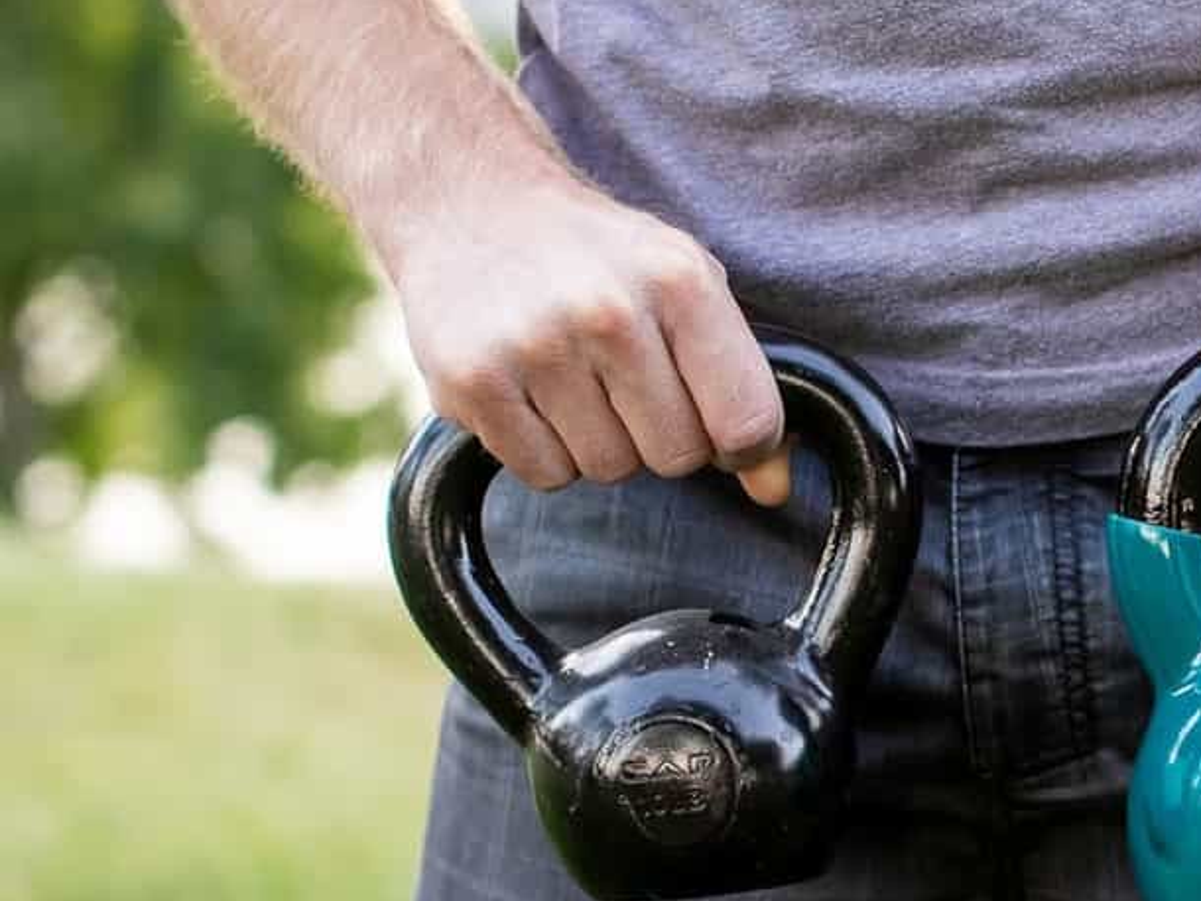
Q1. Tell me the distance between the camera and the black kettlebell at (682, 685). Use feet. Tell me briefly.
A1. The depth of the black kettlebell at (682, 685) is 4.3 feet.

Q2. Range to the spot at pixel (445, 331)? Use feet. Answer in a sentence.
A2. From the viewpoint of this photo, the spot at pixel (445, 331) is 4.3 feet away.

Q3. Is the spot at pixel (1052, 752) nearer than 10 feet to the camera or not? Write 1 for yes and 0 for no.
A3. 1

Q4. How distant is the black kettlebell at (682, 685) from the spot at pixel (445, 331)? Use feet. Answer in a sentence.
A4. The segment joining the spot at pixel (445, 331) and the black kettlebell at (682, 685) has a length of 0.4 feet.

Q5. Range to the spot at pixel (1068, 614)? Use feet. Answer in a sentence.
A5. Seen from the camera, the spot at pixel (1068, 614) lies at a depth of 4.5 feet.

